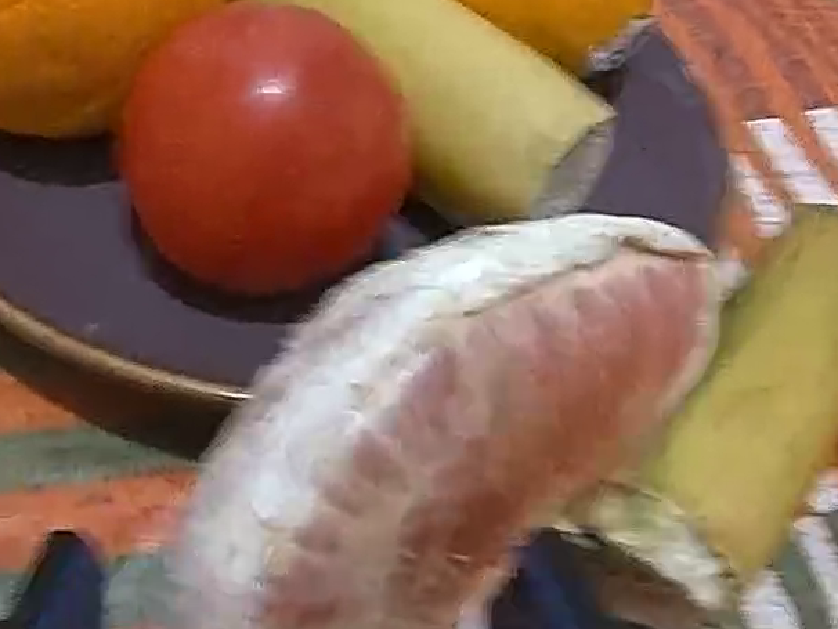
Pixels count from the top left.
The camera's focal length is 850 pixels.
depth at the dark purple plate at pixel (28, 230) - 14 cm
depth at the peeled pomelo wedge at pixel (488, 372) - 10 cm
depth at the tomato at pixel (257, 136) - 12 cm
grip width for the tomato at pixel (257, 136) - 5 cm
